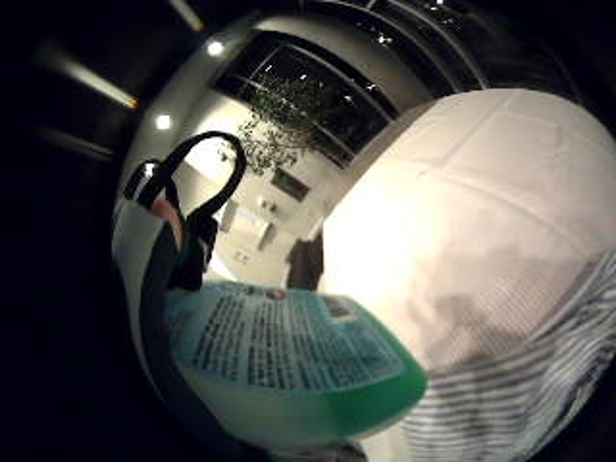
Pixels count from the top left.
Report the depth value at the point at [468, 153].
Depth: 0.230 m.
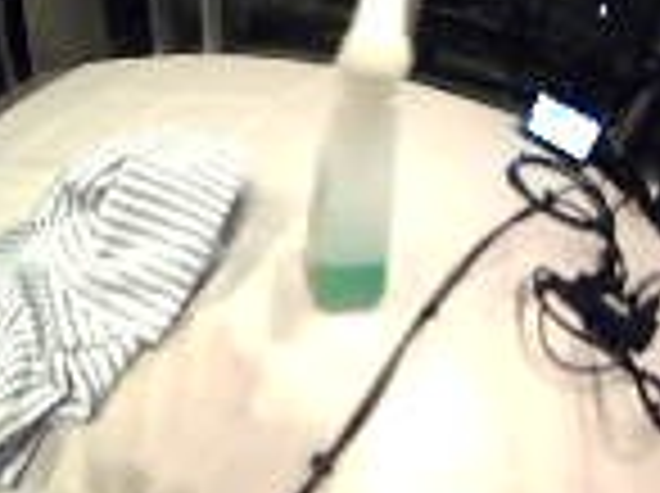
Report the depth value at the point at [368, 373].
Depth: 0.233 m.
